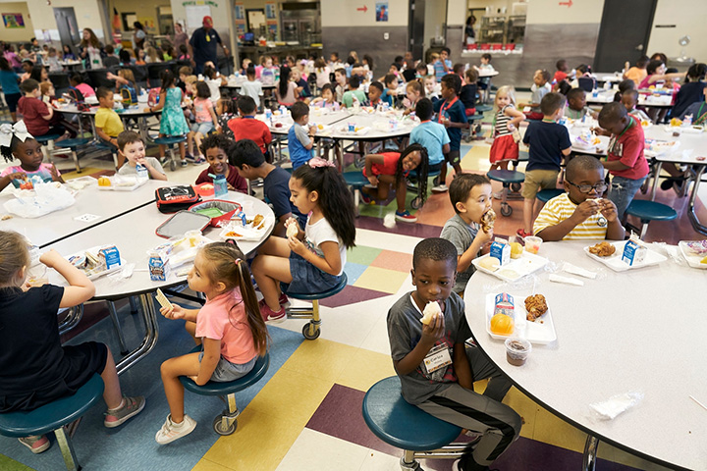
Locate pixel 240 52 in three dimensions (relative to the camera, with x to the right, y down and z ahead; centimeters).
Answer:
(-399, -645, 1650)

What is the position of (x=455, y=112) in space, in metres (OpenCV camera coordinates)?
(1.35, -1.64, 6.24)

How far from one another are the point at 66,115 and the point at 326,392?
8960 mm

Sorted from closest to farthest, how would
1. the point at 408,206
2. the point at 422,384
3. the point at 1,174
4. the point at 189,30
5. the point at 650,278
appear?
the point at 422,384, the point at 650,278, the point at 1,174, the point at 408,206, the point at 189,30

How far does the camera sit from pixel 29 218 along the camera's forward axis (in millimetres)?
3219

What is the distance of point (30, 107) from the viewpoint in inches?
272

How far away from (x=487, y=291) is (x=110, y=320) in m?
2.87

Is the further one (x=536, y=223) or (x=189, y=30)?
(x=189, y=30)

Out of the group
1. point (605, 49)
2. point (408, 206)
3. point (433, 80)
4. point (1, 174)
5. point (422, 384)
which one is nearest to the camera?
point (422, 384)

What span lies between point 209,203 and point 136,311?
1125 mm

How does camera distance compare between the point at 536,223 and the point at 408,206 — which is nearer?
the point at 536,223

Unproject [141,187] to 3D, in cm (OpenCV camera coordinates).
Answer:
(-174, -39, 386)

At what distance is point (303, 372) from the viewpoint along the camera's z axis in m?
3.02

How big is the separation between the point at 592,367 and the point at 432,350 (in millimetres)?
624

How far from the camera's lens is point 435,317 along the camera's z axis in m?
1.75

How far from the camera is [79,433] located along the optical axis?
2.58m

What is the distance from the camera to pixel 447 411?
6.47 feet

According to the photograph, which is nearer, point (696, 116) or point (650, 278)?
point (650, 278)

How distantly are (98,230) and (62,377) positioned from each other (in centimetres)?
116

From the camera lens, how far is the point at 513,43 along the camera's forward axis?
45.6 ft

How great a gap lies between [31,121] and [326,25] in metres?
10.7

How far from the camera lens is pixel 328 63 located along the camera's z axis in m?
13.9

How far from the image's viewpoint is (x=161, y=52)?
14727mm
